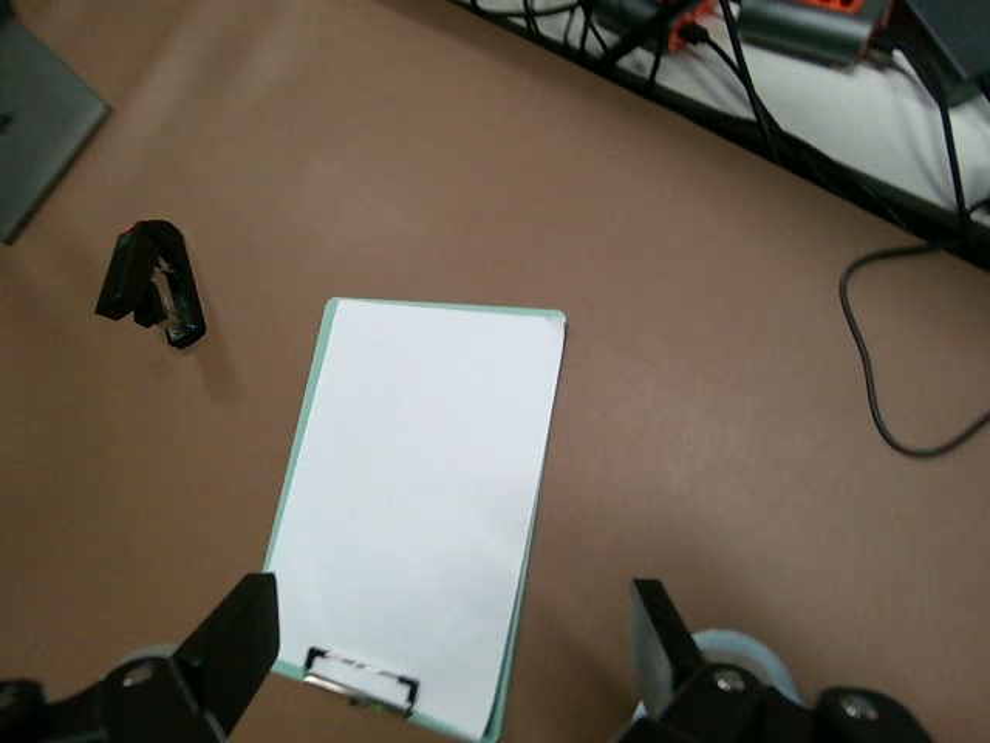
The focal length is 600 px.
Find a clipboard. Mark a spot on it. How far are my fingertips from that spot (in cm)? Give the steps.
Where the fingertips would meet: at (459, 592), depth ≈ 16.4 cm
Clipboard: at (396, 558), depth ≈ 45.1 cm
Ahead = object depth - fingertip depth = 45.1 - 16.4 = 28.7 cm
Right of the fingertips ≈ -6.6 cm
Down from the fingertips ≈ 7.9 cm
Distance = √(ahead² + right² + down²) = √(28.7² + (-6.6)² + 7.9²) = 30.5 cm
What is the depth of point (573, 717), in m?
0.385
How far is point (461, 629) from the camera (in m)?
0.421
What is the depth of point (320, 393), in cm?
51.2
